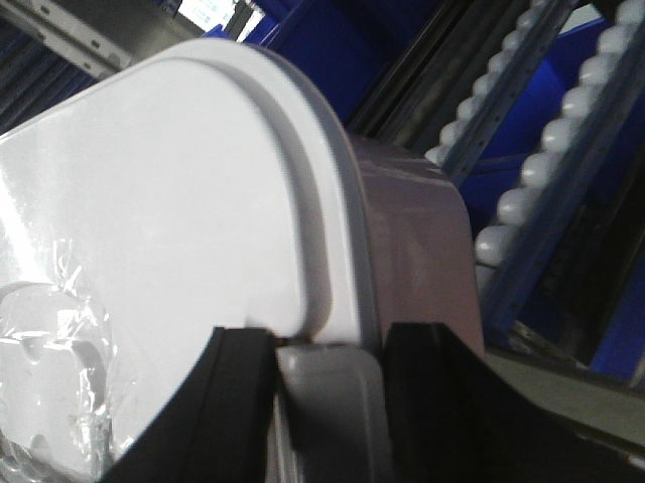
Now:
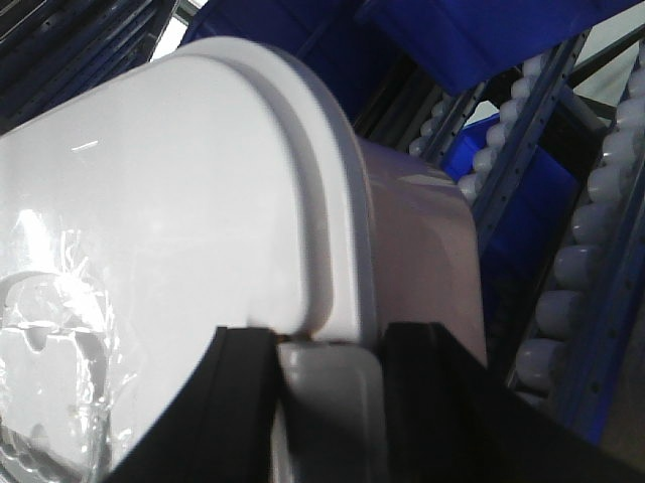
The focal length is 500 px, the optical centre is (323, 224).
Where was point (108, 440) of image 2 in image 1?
[111, 448]
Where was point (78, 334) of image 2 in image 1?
[74, 343]
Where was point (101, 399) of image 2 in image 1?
[102, 408]
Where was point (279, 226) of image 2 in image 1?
[280, 229]
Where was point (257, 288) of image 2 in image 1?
[258, 292]
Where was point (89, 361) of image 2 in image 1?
[87, 370]
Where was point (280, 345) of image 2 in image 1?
[279, 349]
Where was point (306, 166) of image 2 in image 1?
[307, 168]
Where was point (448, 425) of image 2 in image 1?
on the gripper
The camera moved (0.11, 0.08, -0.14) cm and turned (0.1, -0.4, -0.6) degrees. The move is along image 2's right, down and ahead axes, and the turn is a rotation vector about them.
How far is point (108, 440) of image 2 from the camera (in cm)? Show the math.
Match in image 1: (111, 448)
Lens distortion: small
With the camera's turn undone = (111, 448) rotated by (-0.1, 0.4, 0.6) degrees = (113, 446)
Shift in y = 446 - 440 = 6 px, too small to triangulate
Estimated depth: about 15.1 cm
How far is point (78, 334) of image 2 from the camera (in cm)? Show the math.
Match in image 1: (74, 343)
Lens distortion: small
With the camera's turn undone = (74, 343) rotated by (-0.1, 0.4, 0.6) degrees = (77, 341)
Shift in y = 341 - 334 = 7 px, too small to triangulate
Estimated depth: about 15.8 cm
